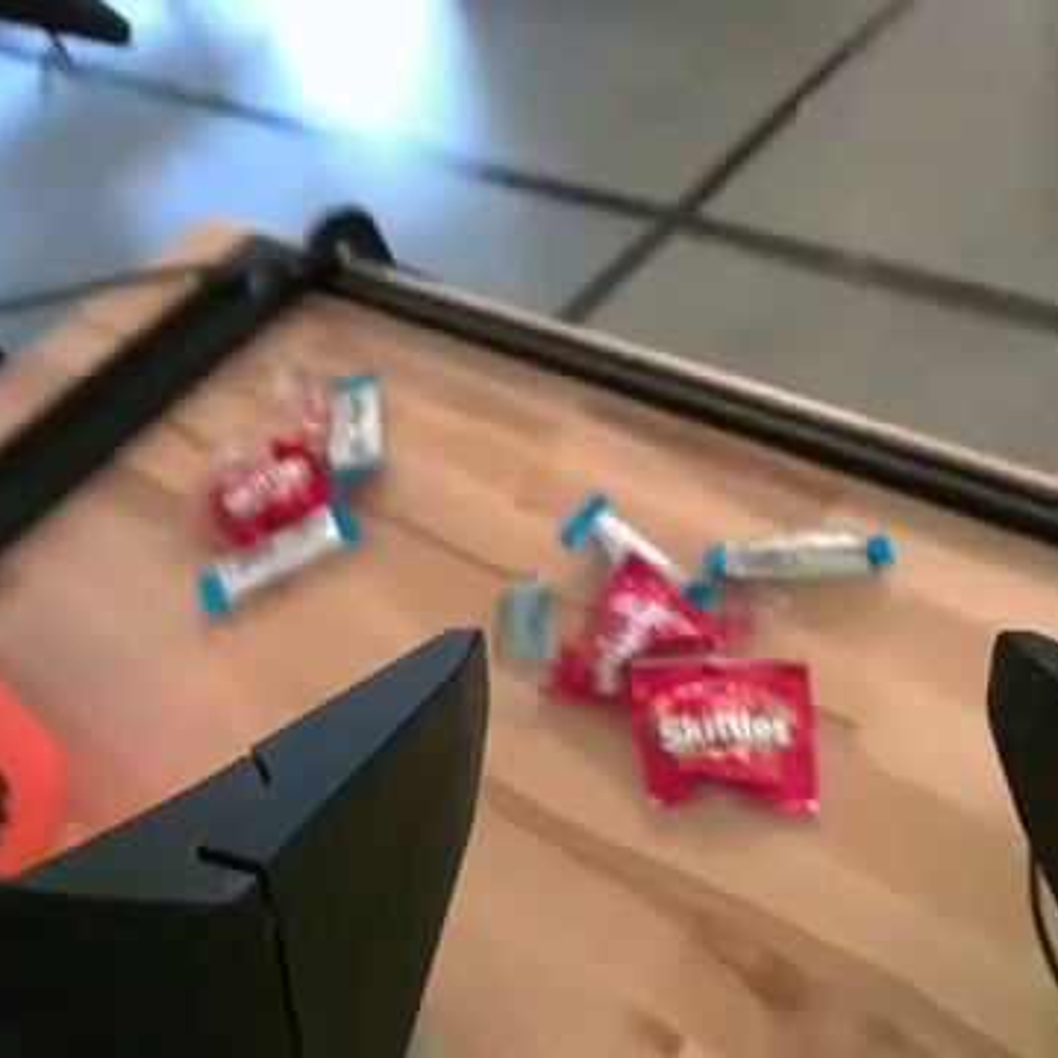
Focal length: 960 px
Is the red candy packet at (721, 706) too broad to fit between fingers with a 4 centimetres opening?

Yes.

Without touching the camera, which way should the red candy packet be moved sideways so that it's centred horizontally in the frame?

left

